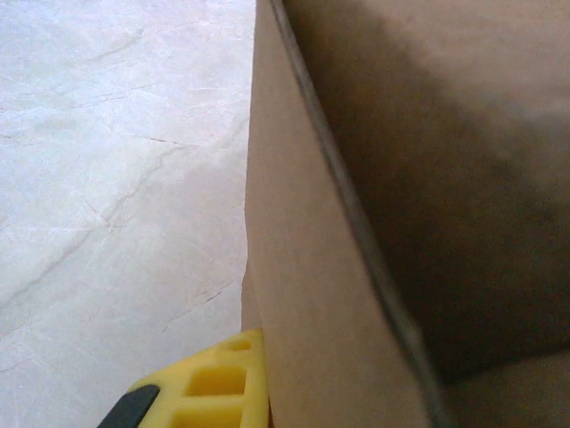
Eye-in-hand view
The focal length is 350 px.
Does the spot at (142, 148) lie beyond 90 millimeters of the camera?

yes

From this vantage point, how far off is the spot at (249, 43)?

That's 30.4 centimeters.

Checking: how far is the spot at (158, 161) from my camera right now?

It's 21.7 centimeters away.

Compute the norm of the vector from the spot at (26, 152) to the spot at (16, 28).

Around 14.8 centimeters.

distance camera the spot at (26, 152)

Somewhere near 21.1 centimeters.

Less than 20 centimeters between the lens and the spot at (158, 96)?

no

